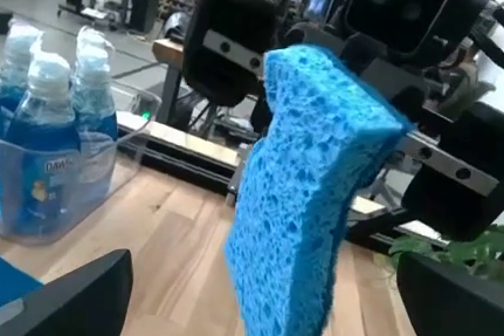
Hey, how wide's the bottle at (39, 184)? About 61 millimeters across.
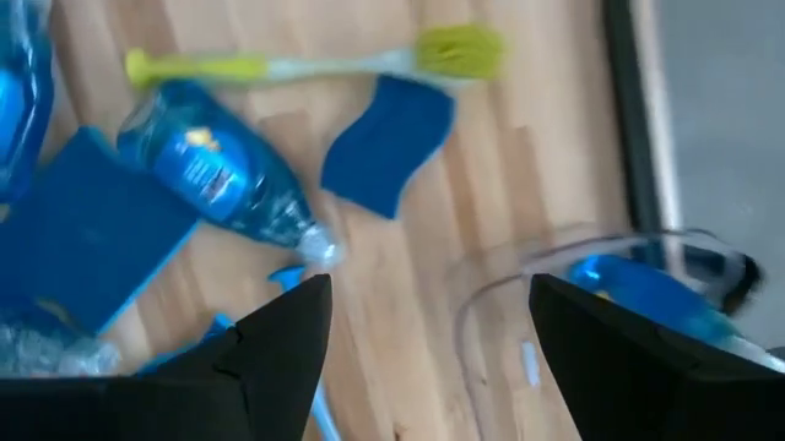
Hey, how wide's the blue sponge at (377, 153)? About 58 millimeters across.
